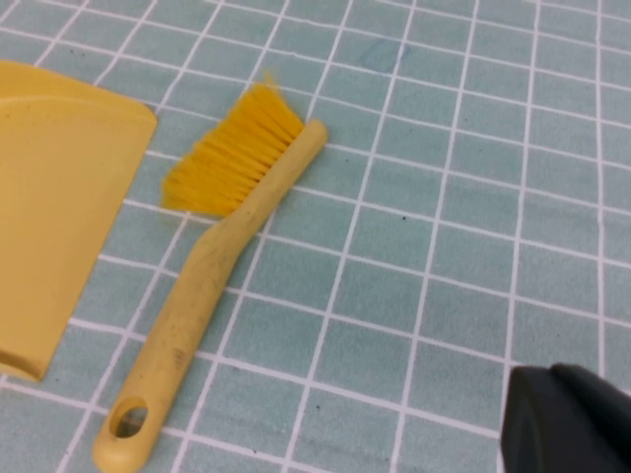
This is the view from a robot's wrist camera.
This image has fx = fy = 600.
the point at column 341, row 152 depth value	0.376 m.
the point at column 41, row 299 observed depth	0.308 m.
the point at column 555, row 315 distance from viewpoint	0.322 m.
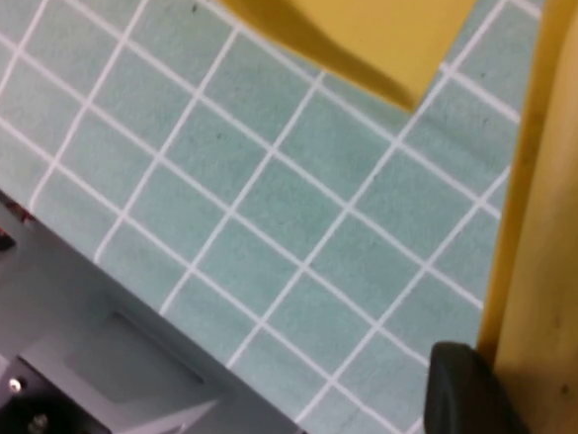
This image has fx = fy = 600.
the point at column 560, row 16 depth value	0.085 m.
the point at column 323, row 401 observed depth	0.307 m.
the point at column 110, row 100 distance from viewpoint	0.307 m.
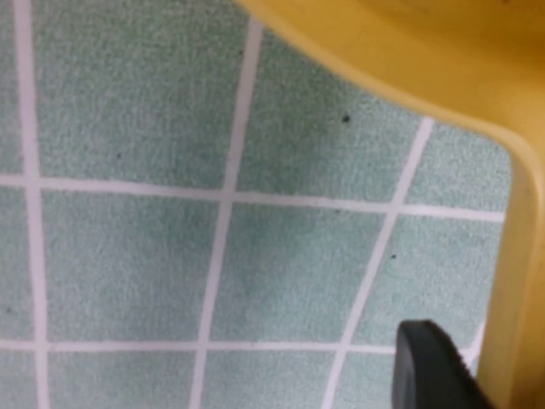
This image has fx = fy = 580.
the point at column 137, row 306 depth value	0.146 m.
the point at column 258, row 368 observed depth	0.165 m.
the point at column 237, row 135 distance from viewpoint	0.121 m.
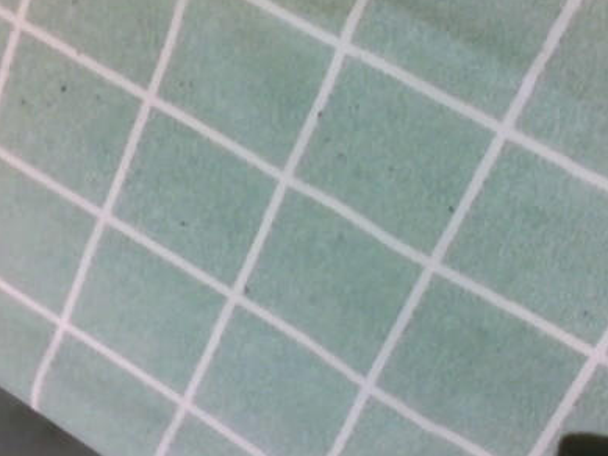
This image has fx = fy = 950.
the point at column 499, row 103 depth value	0.231 m.
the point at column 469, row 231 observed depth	0.239 m.
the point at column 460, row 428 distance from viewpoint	0.249 m.
